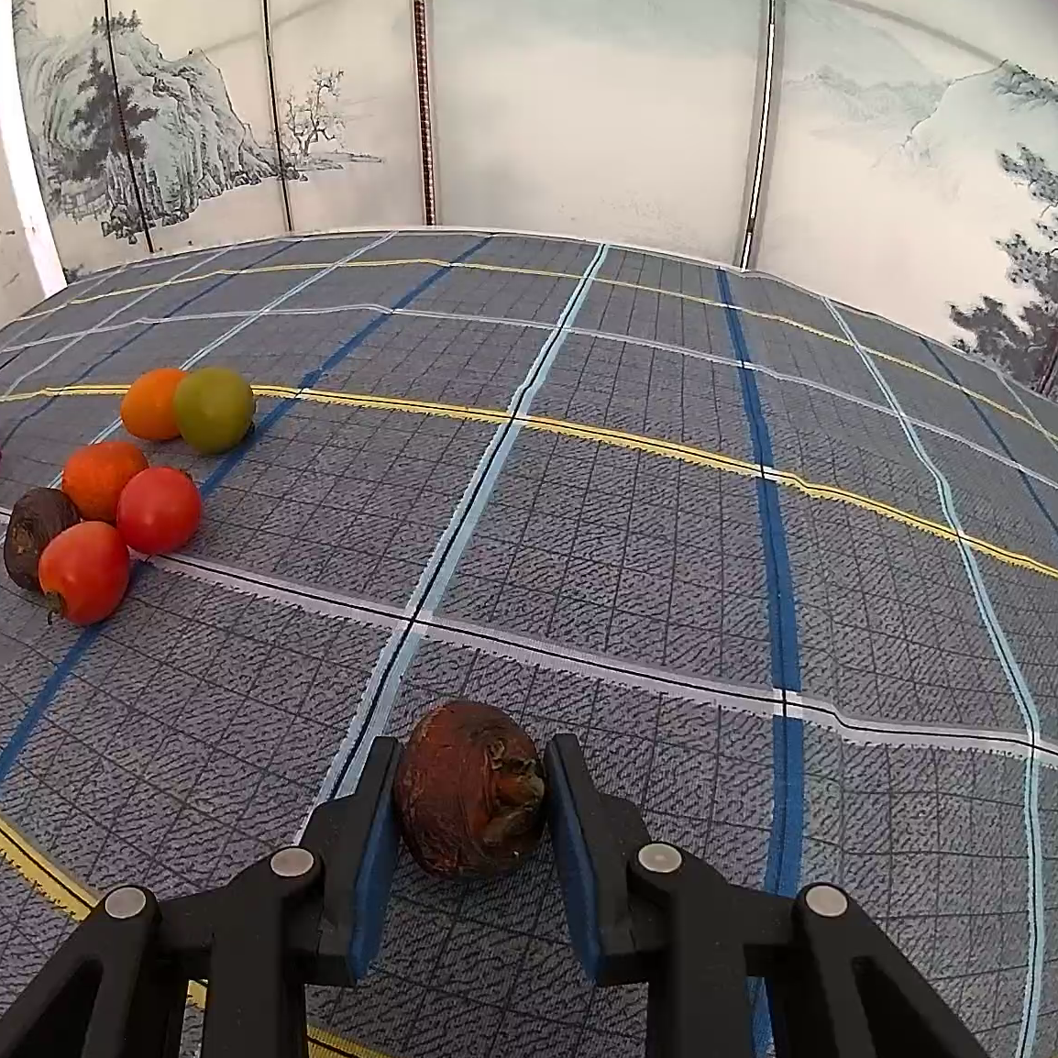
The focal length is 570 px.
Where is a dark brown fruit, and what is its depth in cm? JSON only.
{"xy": [471, 787], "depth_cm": 9.3}
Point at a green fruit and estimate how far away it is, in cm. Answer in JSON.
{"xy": [212, 399], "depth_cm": 19.4}
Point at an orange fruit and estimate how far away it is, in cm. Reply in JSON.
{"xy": [146, 411], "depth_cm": 20.7}
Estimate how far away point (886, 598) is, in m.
0.157
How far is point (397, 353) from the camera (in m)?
0.264
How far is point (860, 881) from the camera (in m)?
0.101
